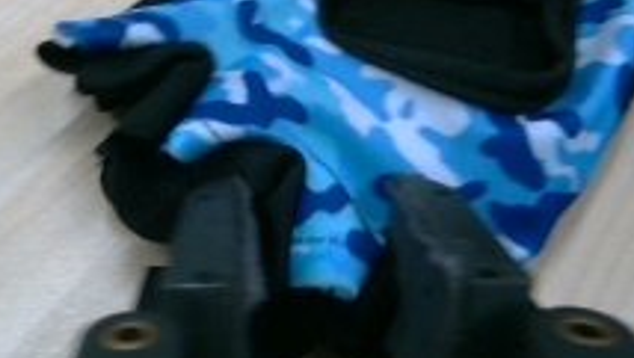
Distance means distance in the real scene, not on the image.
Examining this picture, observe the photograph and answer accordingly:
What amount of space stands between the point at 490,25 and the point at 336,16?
0.034m

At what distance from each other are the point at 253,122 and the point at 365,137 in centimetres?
2.1

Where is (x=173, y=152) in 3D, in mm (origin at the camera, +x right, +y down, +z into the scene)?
(-22, -4, 95)

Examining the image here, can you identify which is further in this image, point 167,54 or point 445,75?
point 445,75

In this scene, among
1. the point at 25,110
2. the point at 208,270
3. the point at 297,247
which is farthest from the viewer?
the point at 25,110

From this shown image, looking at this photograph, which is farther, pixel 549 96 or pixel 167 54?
pixel 549 96

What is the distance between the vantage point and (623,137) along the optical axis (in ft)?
0.482

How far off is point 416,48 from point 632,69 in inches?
1.83

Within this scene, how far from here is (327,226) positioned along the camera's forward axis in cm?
9.5

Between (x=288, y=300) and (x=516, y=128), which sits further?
(x=516, y=128)

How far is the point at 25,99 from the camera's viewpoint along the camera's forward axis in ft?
0.401

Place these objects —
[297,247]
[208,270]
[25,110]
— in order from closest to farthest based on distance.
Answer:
[208,270] → [297,247] → [25,110]

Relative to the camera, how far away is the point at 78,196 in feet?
0.373

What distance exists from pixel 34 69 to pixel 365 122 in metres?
0.068

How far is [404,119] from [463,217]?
3.8cm

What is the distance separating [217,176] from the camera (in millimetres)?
95

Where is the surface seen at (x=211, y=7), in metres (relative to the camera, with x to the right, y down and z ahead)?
(-0.020, -0.032, 0.120)

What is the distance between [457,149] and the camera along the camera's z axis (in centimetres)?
12.0

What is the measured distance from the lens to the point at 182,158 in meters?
0.095

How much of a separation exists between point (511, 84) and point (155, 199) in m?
0.073

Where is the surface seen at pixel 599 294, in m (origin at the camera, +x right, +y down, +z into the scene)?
(0.053, 0.022, 0.125)

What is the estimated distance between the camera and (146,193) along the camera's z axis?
97mm

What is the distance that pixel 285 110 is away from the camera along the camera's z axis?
118 mm
